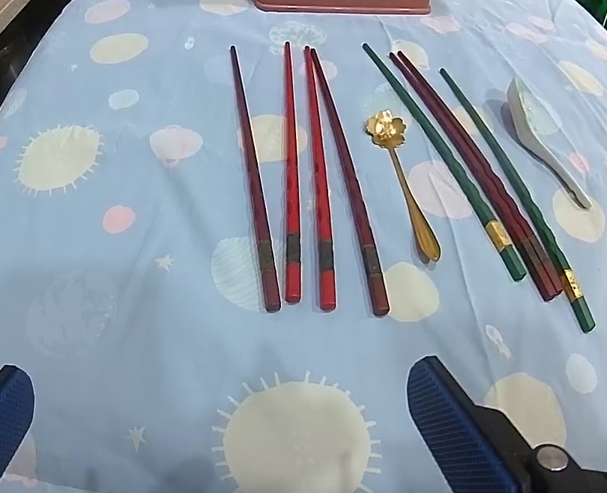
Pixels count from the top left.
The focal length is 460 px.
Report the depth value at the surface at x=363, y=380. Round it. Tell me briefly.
The surface at x=363, y=380 is at a depth of 8 inches.
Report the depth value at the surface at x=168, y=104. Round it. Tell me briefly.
The surface at x=168, y=104 is at a depth of 12 inches.
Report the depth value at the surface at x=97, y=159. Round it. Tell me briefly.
The surface at x=97, y=159 is at a depth of 11 inches.
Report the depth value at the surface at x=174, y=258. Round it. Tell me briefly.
The surface at x=174, y=258 is at a depth of 9 inches.
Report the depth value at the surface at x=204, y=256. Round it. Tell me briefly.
The surface at x=204, y=256 is at a depth of 9 inches.
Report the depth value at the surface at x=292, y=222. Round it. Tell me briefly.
The surface at x=292, y=222 is at a depth of 10 inches.
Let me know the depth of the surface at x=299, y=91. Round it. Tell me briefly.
The depth at the surface at x=299, y=91 is 13 inches.
